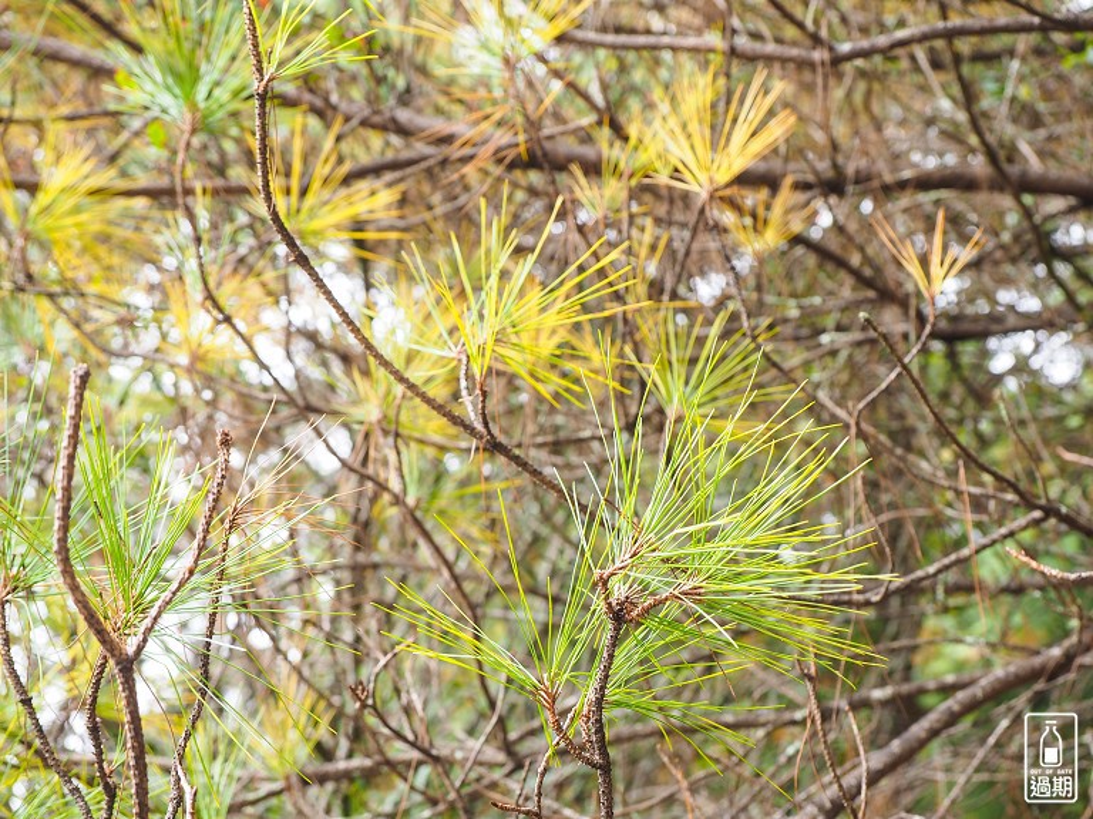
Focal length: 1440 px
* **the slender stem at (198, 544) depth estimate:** 0.647 m
